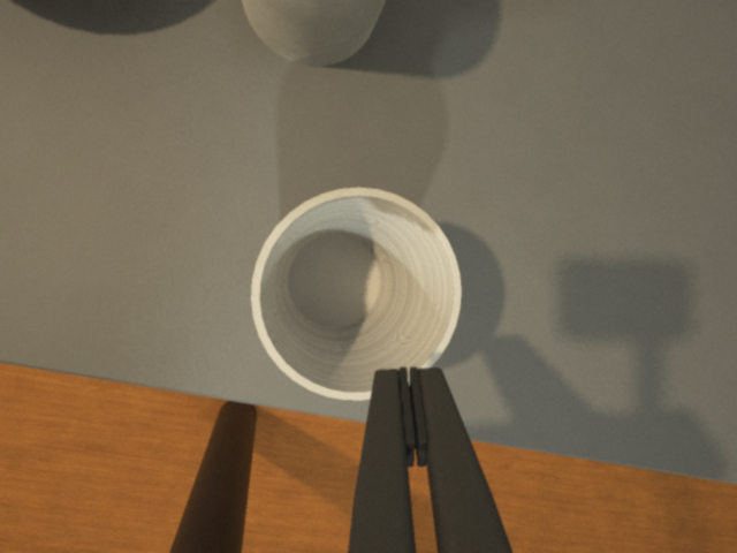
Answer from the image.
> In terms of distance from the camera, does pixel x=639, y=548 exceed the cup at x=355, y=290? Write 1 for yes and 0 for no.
1
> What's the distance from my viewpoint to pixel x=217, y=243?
0.239 m
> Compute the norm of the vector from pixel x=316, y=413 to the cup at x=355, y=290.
0.073 m
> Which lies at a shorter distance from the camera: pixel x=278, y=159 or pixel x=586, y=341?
Pixel x=278, y=159
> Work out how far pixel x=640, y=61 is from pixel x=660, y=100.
0.028 m
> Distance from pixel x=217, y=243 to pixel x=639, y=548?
1.624 m
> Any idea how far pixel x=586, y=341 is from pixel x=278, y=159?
0.219 m
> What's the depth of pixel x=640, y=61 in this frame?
0.283 m
